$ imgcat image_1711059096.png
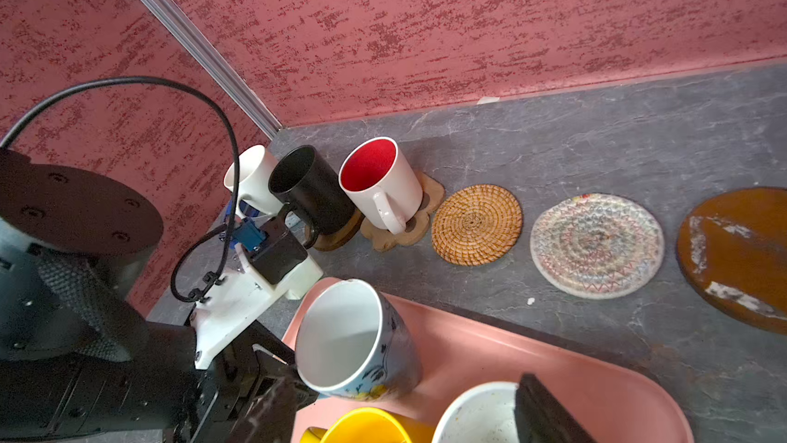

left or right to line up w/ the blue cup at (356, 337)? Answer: left
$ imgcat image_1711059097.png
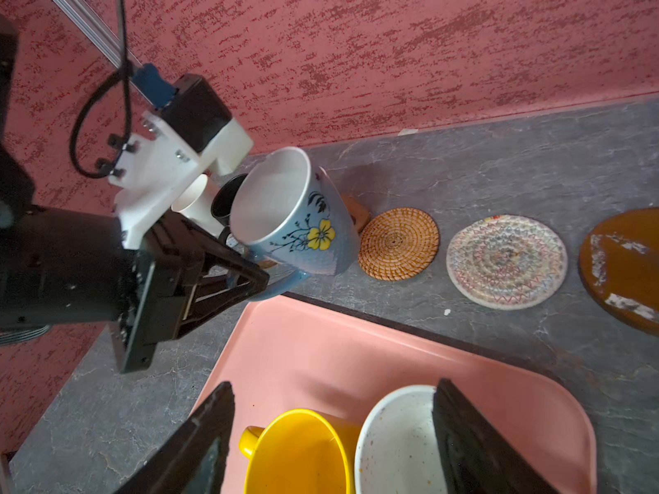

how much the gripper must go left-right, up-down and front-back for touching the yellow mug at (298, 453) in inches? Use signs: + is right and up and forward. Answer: -0.9, -6.5, +2.8
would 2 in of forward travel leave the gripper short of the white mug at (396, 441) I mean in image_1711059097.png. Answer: Yes.
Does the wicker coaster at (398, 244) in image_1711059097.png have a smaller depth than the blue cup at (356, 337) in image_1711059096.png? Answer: No.
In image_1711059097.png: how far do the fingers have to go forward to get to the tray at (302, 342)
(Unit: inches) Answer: 7.7
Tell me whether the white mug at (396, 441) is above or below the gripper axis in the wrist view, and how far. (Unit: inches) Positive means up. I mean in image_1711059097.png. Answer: -5.8
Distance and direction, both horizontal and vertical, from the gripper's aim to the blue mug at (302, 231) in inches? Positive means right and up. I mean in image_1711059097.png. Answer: -0.6, +0.2
